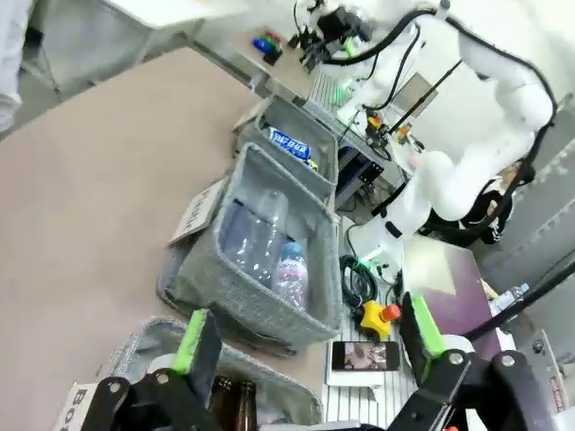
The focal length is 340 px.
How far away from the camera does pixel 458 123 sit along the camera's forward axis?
3269mm

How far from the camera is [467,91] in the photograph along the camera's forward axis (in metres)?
3.040

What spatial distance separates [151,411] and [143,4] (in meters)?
1.423

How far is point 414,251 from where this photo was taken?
1113 mm

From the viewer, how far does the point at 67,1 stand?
1400mm

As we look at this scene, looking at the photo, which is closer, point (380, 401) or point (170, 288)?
point (170, 288)

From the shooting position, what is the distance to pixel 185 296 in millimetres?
389

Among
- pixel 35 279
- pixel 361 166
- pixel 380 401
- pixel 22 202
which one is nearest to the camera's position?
pixel 35 279

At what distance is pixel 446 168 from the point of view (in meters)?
0.837

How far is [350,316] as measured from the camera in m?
0.834

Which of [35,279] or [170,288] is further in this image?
[170,288]

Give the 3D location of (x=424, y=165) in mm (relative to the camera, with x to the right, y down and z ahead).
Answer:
(376, -138, 885)

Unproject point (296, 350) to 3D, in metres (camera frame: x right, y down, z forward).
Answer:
(0.013, 0.188, 0.452)

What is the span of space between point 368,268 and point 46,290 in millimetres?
838

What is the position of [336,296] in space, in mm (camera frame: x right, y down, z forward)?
(72, 119, 489)

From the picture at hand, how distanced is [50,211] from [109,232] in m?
0.087

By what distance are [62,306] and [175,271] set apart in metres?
0.161

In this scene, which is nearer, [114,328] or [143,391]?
[143,391]

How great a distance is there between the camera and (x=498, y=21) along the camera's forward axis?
96.29 inches

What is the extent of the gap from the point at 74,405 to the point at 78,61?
206.0 cm

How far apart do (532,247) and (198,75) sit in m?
3.563

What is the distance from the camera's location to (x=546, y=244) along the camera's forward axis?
281.5cm

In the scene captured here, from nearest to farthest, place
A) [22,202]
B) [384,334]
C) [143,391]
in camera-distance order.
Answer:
[143,391] → [22,202] → [384,334]
